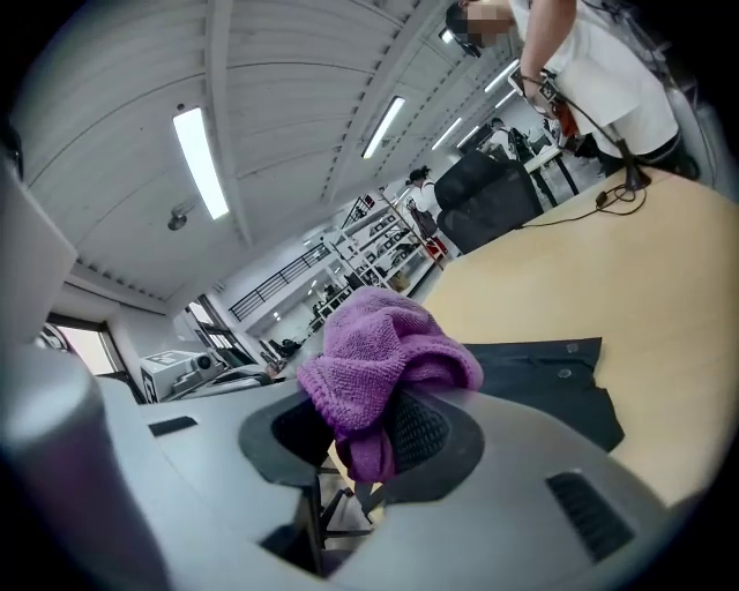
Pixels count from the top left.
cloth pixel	(387, 346)
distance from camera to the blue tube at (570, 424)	Can't see any blue tube
